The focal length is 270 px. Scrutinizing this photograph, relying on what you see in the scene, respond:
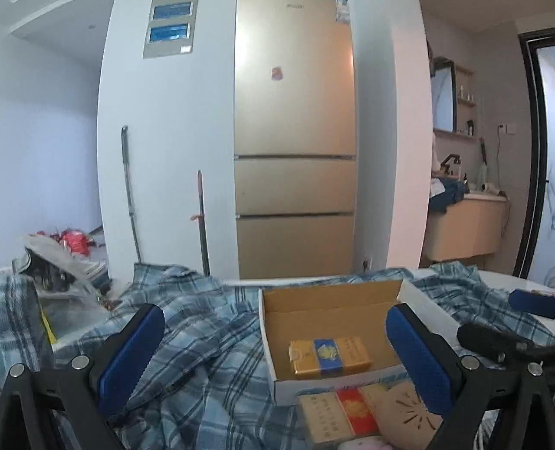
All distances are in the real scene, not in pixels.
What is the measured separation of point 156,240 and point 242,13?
54.83 inches

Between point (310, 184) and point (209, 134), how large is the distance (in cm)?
75.0

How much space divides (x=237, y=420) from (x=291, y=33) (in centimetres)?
125.0

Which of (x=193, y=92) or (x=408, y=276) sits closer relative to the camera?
(x=408, y=276)

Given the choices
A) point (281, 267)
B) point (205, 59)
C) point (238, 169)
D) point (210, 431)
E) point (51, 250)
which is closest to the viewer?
point (210, 431)

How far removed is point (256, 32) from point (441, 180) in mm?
1228

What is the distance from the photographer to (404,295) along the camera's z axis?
1.288 feet

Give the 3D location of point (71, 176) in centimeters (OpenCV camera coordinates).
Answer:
(-253.6, -60.1, 252.6)

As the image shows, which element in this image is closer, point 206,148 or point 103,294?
point 103,294

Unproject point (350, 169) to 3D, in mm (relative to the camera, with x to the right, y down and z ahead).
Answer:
(319, -244, 1116)

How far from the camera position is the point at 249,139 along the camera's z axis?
103.5 cm

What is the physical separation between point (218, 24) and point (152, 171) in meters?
1.033

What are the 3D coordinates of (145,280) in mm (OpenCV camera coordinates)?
(-222, 92, 402)

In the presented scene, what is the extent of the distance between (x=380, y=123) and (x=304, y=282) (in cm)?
119.5

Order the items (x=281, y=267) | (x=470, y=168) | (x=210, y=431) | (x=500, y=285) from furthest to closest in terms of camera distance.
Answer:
(x=470, y=168) → (x=281, y=267) → (x=500, y=285) → (x=210, y=431)

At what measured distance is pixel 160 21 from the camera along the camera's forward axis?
4.018ft

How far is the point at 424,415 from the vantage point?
5.98 inches

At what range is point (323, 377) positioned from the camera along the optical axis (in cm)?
24.2

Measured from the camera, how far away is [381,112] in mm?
1298

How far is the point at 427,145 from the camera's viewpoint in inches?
47.49

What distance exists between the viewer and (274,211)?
44.10 inches

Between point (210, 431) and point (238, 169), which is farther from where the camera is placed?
point (238, 169)

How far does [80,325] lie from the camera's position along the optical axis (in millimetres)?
264
